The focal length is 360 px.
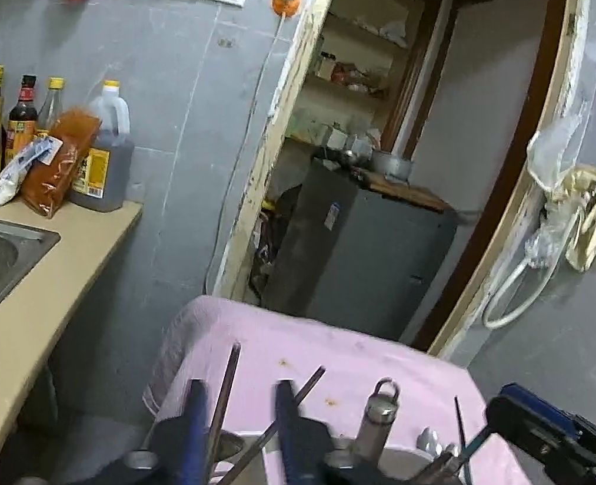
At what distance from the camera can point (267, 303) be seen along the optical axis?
1.74m

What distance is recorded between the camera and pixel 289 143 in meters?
1.98

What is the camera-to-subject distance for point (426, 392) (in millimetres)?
478

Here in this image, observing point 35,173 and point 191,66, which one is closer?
point 35,173

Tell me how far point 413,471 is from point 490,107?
1.48 meters

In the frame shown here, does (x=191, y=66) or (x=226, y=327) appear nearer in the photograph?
(x=226, y=327)

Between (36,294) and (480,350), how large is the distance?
115.9 centimetres

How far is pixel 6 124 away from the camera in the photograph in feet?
1.81

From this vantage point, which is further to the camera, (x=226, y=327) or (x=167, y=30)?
(x=167, y=30)

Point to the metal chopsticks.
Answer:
[223,407]

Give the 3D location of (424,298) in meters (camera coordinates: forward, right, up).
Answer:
(1.400, 0.520, -0.210)

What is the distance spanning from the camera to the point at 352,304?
4.356ft

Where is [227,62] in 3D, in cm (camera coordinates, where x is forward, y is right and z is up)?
(63.6, -12.2, 35.7)

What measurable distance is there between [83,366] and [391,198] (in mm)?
1105

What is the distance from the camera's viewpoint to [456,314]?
1.01 meters

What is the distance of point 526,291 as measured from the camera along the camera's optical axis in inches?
34.76

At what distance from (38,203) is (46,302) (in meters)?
0.28

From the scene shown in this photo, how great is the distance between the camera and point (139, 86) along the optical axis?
24.38 inches
